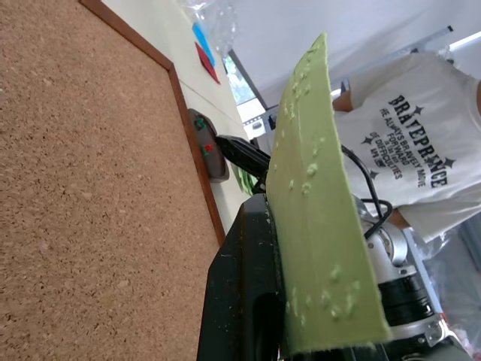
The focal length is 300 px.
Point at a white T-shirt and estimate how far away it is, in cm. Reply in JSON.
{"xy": [406, 151], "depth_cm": 75.8}
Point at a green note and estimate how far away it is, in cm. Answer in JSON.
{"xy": [319, 210], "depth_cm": 5.9}
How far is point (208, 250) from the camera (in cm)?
26.4
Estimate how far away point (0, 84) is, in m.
0.125
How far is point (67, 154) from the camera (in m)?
0.146
